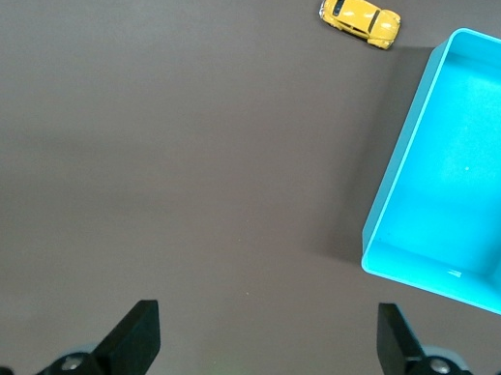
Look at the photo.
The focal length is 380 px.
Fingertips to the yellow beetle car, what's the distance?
Approx. 44 cm.
